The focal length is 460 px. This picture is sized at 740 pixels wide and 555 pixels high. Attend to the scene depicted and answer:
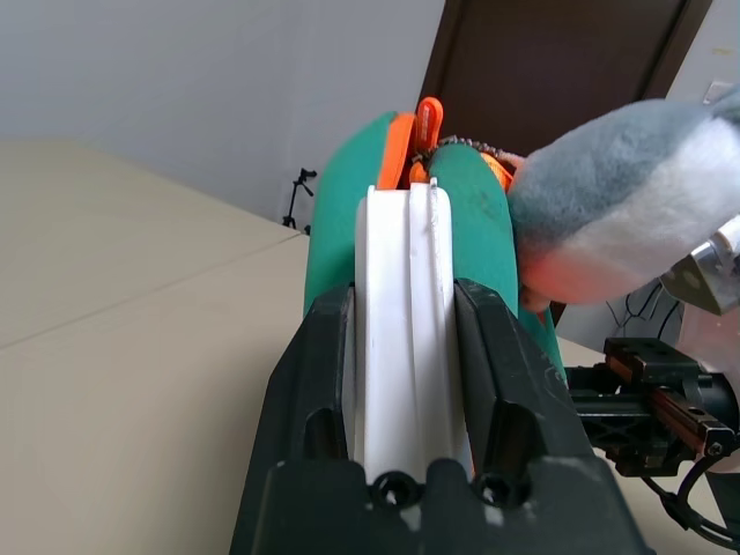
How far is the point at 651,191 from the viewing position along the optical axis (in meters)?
0.14

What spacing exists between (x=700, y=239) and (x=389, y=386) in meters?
0.12

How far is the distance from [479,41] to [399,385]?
2222mm

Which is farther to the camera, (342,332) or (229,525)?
(229,525)

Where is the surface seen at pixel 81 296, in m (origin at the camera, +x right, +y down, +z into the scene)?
(-0.284, 0.018, 0.447)

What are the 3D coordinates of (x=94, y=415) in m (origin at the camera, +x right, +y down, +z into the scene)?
(-0.194, 0.096, 0.319)

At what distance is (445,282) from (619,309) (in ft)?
7.33

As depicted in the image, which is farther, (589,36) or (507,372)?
(589,36)

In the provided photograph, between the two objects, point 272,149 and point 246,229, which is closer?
point 246,229

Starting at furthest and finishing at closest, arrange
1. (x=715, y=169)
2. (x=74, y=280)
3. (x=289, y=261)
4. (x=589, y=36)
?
(x=589, y=36), (x=289, y=261), (x=74, y=280), (x=715, y=169)

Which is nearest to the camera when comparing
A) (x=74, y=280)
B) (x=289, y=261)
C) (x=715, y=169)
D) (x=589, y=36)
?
(x=715, y=169)

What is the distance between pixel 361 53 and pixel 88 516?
228.0 centimetres

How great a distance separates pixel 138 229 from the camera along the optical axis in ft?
2.08

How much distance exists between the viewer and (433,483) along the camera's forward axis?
6.1cm

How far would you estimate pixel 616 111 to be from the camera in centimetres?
16.4

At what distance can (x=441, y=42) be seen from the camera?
6.712 ft

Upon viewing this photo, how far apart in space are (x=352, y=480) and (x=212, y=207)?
825 millimetres

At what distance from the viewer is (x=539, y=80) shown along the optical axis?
1.99 metres

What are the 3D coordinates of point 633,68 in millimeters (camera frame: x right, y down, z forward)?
(1079, -861, 1867)

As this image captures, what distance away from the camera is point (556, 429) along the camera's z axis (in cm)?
6.9

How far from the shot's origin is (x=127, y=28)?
4.249 feet

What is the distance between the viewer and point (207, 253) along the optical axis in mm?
630

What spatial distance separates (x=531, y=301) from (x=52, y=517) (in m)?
0.28
